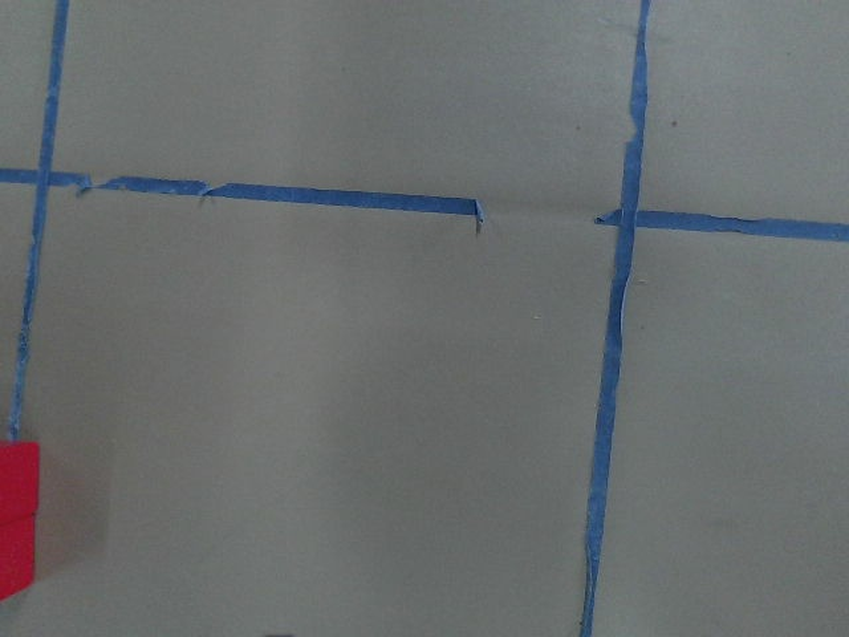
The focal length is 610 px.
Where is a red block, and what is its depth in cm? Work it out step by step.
Pixel: (19, 457)
Edges: (19, 443), (19, 591)
Span in the image = 591 - 443 = 148 px
Real span: about 9.9 cm
Distance from the camera = focal length * real span / span in the image = 610 * 9.9 / 148 = 40.8 cm
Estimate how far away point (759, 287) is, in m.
0.351
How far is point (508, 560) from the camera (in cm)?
36.9
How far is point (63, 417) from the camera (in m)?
0.422
